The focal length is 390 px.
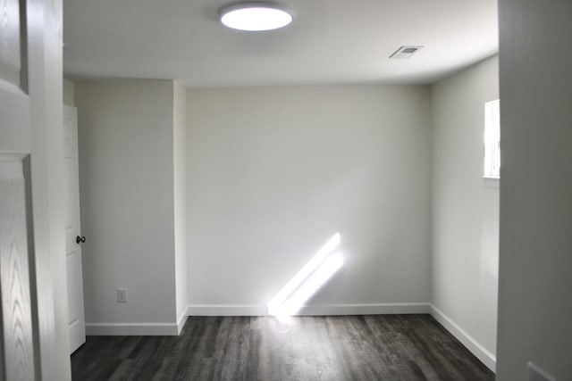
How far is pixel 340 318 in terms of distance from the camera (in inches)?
161

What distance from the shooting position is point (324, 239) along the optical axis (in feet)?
13.6

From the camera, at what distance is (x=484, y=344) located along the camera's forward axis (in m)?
3.12

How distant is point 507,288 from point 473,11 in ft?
5.23

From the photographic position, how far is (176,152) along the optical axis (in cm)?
373

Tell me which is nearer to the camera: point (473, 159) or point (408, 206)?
point (473, 159)

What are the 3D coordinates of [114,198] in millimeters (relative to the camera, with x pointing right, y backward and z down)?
(-1595, -3666, 75)

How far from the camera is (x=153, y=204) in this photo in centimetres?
367

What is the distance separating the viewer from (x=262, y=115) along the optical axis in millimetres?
4070

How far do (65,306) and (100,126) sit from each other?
9.55 feet

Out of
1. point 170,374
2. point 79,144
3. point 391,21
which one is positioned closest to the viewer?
point 391,21

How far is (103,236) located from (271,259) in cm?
165

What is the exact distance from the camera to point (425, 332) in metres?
3.70

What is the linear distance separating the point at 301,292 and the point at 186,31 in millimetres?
2849

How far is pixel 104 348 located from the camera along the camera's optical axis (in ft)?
11.3

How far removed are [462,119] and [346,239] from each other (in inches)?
63.9

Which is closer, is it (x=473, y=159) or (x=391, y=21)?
(x=391, y=21)

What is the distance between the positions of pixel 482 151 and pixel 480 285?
1077mm

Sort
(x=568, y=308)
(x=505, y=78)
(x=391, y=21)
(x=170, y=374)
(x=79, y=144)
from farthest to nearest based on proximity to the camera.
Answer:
(x=79, y=144) → (x=170, y=374) → (x=391, y=21) → (x=505, y=78) → (x=568, y=308)

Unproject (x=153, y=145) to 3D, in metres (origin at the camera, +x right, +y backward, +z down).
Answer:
(-1.23, -3.64, -0.41)

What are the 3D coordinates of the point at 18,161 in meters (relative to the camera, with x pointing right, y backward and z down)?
(-0.51, -0.75, -0.06)

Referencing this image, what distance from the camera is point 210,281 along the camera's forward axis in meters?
4.15

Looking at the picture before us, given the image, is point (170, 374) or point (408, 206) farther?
point (408, 206)
